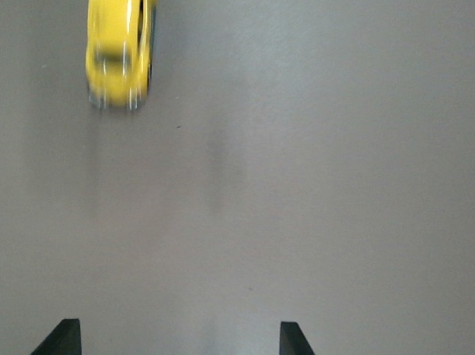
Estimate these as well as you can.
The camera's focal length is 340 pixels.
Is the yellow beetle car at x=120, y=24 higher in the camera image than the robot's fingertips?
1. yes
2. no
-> 1
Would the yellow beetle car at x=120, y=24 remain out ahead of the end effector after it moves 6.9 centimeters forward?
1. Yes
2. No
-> 2
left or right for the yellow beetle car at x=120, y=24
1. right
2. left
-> 2
